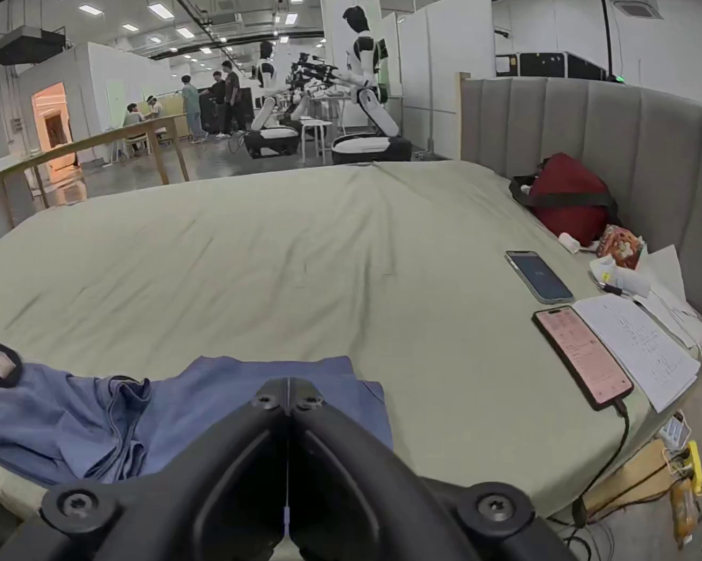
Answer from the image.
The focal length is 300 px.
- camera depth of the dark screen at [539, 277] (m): 0.45
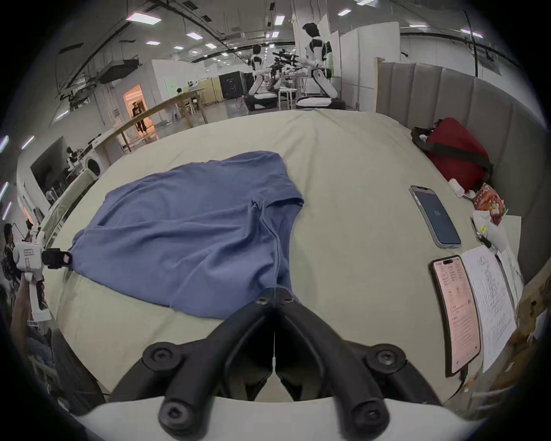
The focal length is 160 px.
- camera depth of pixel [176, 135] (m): 0.81
